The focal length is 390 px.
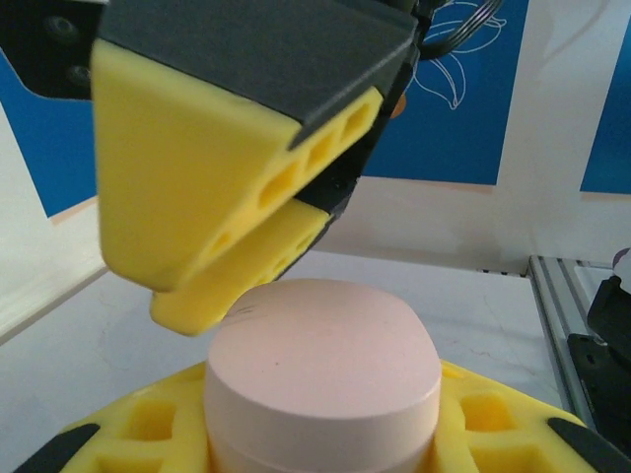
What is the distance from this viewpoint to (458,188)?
670mm

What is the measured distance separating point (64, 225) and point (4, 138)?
155mm

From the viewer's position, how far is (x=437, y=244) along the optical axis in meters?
0.73

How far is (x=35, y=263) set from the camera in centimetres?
58.7

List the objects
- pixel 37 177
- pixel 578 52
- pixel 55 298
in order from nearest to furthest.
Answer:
pixel 578 52
pixel 37 177
pixel 55 298

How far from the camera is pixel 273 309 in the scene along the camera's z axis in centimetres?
7.4

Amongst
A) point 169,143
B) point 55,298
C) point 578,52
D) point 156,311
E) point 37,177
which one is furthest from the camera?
point 55,298

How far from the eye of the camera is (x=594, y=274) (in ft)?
2.03

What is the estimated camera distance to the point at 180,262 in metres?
0.07

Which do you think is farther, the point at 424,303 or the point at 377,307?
the point at 424,303

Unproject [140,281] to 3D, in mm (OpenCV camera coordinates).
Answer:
(-31, 8, 68)

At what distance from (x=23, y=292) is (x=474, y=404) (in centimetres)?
69.0

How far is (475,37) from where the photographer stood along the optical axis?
56.5 centimetres

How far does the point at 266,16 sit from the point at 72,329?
2.034 ft

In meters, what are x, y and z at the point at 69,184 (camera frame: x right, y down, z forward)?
(-0.405, -0.082, 0.630)

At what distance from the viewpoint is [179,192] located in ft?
0.20

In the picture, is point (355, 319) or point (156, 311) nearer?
point (355, 319)

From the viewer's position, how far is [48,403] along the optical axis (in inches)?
17.36

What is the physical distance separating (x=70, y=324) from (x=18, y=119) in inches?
11.89

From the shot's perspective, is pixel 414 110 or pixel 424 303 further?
pixel 414 110

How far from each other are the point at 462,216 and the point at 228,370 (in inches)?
27.21

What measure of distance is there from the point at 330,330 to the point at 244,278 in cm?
5.3

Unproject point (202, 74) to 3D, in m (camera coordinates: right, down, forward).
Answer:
(-0.018, -0.025, 0.060)
